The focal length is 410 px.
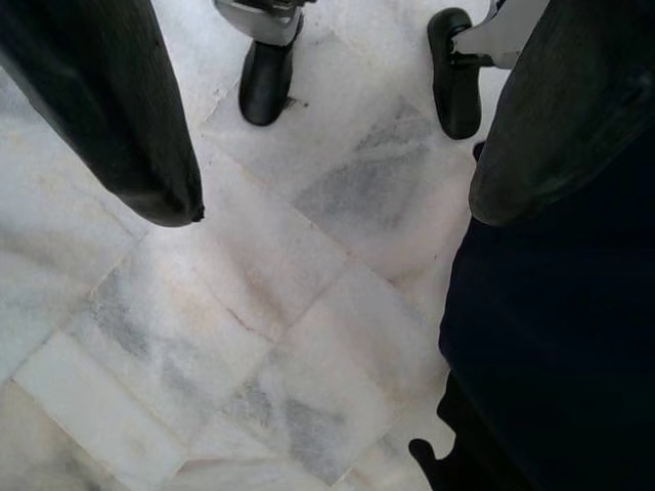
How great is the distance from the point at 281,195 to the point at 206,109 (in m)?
0.166

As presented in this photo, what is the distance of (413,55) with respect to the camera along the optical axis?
61.4cm

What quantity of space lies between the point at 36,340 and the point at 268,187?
43.0cm

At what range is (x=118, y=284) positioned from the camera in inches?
24.56

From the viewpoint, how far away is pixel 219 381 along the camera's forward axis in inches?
26.28

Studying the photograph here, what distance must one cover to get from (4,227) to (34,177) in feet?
0.286

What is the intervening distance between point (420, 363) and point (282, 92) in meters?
0.496

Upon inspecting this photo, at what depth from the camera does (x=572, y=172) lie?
0.071 metres

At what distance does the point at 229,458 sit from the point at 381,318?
0.355 meters

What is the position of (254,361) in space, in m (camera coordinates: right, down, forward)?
(-0.125, 0.184, 0.670)

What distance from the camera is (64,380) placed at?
2.086 ft

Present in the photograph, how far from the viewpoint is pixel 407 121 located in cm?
63.2

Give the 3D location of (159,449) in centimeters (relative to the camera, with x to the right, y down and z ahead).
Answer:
(-28.6, 33.5, 67.3)

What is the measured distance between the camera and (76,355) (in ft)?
2.074

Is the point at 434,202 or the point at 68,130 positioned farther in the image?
the point at 434,202

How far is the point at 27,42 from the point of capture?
0.207 feet

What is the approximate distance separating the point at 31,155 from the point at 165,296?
0.274 meters

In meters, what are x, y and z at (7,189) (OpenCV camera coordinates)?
(-0.465, -0.086, 0.580)

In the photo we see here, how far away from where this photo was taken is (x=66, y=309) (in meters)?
0.619

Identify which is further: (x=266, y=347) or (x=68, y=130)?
(x=266, y=347)
